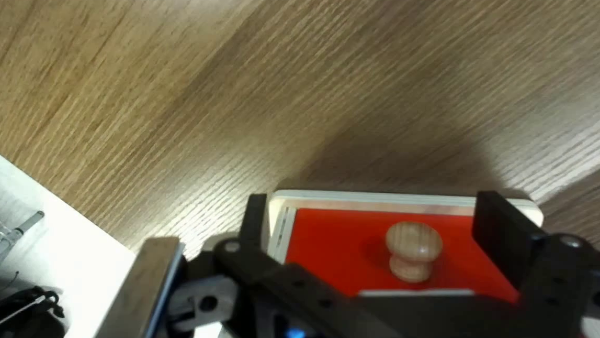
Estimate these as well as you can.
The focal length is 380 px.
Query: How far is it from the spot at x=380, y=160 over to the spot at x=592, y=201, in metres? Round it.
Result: 0.11
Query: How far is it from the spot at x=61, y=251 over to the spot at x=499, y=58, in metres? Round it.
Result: 1.35
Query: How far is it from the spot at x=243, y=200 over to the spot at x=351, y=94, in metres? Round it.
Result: 0.09
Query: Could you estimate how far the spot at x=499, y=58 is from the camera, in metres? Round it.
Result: 0.17
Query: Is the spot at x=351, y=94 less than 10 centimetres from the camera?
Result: nope
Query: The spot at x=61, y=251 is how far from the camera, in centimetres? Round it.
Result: 120
